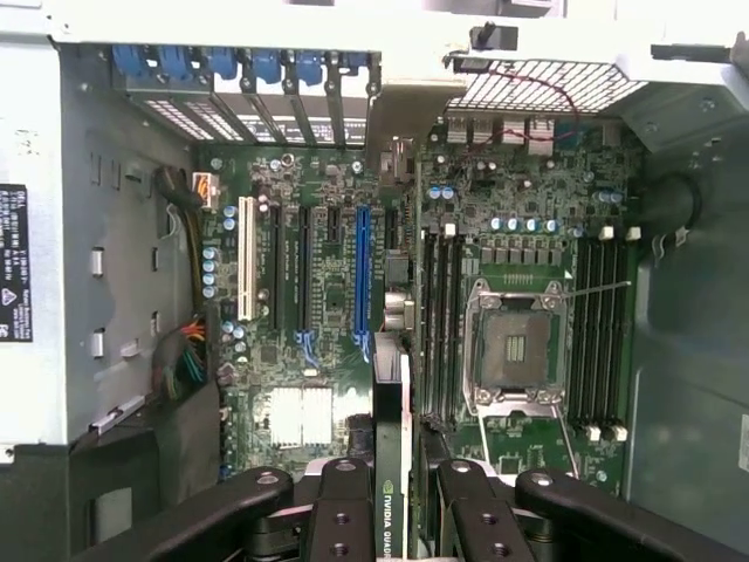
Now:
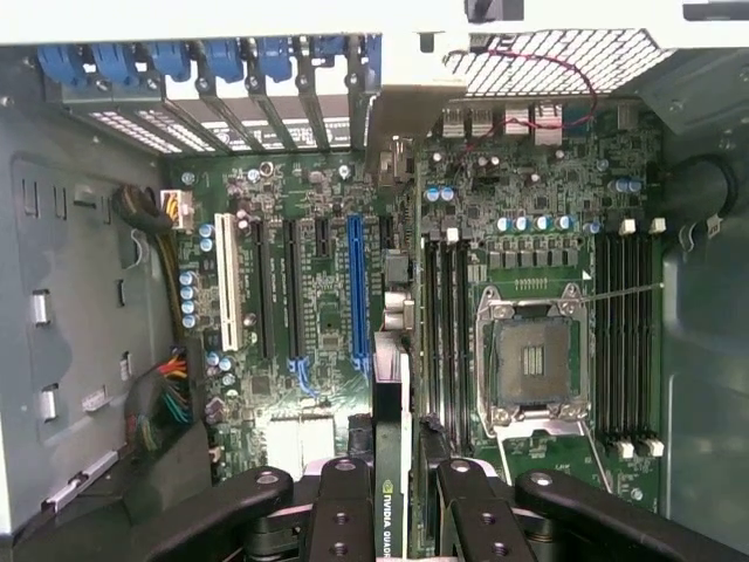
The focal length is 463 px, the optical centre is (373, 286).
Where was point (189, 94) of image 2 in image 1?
[233, 90]
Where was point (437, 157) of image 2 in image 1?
[440, 159]
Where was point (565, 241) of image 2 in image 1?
[551, 243]
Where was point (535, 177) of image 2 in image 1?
[527, 183]
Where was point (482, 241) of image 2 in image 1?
[476, 238]
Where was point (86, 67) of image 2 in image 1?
[149, 62]
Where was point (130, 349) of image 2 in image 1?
[159, 310]
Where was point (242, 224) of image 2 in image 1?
[263, 207]
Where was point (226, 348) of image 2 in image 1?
[241, 317]
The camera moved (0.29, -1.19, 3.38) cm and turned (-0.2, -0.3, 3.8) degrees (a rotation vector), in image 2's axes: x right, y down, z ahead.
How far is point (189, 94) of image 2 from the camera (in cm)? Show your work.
Match in image 1: (233, 90)
Lens distortion: small
Corrected for the turn = (233, 90) rotated by (0.2, 0.3, -3.8) degrees = (223, 98)
Parallax in x = 223 − 189 = 34 px
Pixels from centre = 223 − 373 = -150 px
Depth = (focal length × move right − pixels from centre × move ahead) / parallax = (463 × 0.29 − (-150) × 3.38) / 34 = (134.27 − (-507)) / 34 = 641.27 / 34 = 18.9 cm
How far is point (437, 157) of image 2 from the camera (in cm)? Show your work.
Match in image 1: (440, 159)
Lens distortion: small
Corrected for the turn = (440, 159) rotated by (0.2, 0.3, -3.8) degrees = (434, 153)
Parallax in y = 153 − 157 = -4 px, too small to triangulate
Depth ≈ 28.9 cm
